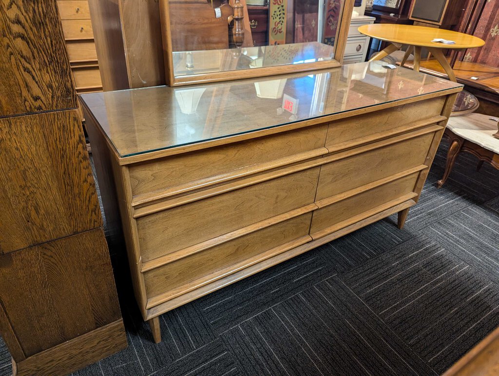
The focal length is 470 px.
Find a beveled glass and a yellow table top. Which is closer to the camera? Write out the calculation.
Beveled glass: pixel (248, 106), depth ≈ 159.5 cm
Yellow table top: pixel (420, 35), depth ≈ 319.3 cm
Comparison: 159.5 < 319.3
Answer: beveled glass
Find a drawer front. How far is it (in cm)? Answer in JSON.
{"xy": [225, 161], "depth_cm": 146.5}
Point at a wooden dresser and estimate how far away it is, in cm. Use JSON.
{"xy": [258, 169], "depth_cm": 153.7}
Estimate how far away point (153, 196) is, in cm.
137.8
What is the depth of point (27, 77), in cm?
116.4
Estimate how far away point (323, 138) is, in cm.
166.2
